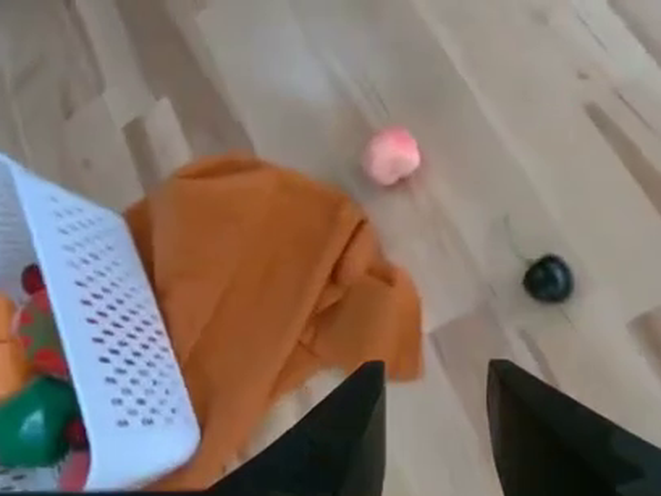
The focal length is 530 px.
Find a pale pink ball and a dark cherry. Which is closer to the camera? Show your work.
Pale pink ball: at (391, 160), depth ≈ 29.0 cm
Dark cherry: at (550, 275), depth ≈ 25.6 cm
Comparison: 25.6 < 29.0
Closer to the camera: dark cherry
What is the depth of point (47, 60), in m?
0.430
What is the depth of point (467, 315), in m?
0.283
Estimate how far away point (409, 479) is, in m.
0.274
